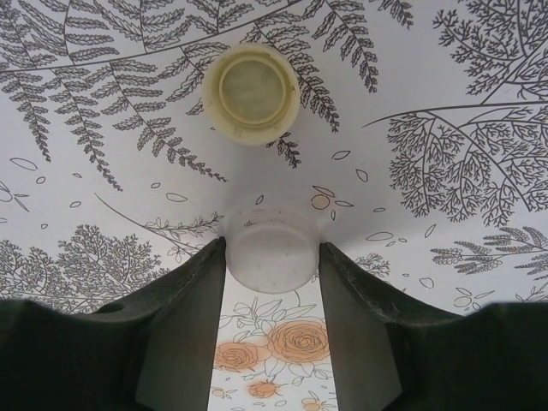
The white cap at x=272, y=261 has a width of 4cm.
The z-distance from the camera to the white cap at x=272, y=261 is 13cm.
